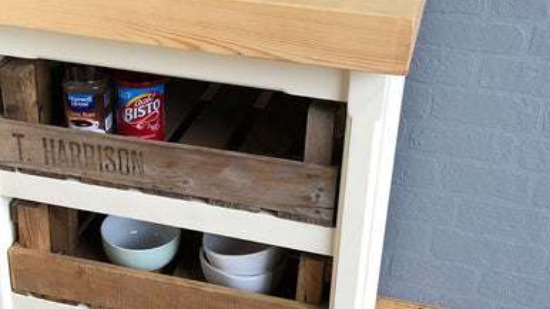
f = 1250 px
What would the white ceramic bowl seen at (241, 278) measure tip to tip? (Unit: meters) Tell me briefly. I'd say 0.1 m.
Does the gravy granules jar seen at (140, 104) measure wider than 0.1 m across? Answer yes or no. no
Please estimate how far the rustic wooden crate seen at (184, 282) lies from the white ceramic bowl seen at (241, 278). (Unit: meters) Tell me briefly. The distance is about 0.1 m.
